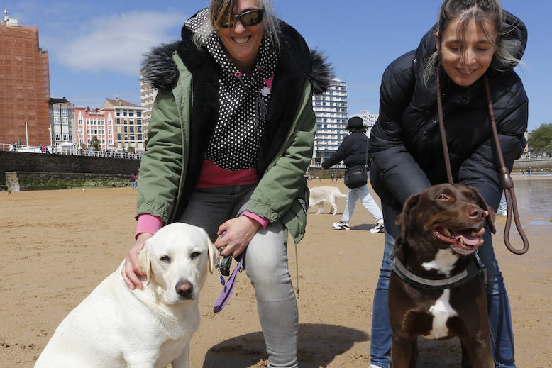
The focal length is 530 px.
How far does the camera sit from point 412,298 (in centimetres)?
282

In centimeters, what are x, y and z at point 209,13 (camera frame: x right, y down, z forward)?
(-40, -101, 319)

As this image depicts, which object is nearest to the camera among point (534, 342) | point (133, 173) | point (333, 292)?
point (534, 342)

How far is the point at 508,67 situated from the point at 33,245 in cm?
952

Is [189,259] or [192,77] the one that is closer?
[189,259]

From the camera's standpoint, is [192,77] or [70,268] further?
[70,268]

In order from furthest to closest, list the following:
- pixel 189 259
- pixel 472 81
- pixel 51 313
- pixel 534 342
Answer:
pixel 51 313 → pixel 534 342 → pixel 472 81 → pixel 189 259

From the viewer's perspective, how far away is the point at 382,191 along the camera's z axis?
3489mm

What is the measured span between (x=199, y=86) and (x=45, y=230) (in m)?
11.5

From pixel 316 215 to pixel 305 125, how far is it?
14069mm

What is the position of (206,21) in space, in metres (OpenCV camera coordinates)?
(-0.43, -1.00, 3.30)

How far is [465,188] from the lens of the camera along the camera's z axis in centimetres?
278

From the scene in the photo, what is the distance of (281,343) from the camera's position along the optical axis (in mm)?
3222

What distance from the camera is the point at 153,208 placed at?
3087mm

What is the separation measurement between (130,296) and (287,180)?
1.16 metres

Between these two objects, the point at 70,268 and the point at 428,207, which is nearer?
the point at 428,207

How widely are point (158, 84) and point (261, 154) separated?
0.79m

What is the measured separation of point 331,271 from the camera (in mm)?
7537

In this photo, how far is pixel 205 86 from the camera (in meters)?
3.18

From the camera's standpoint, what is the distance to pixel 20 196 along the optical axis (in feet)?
110

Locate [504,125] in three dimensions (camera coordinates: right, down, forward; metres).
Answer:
(1.32, -0.34, 3.20)

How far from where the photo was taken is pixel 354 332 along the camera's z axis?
4.74 meters

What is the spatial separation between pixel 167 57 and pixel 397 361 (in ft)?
7.16
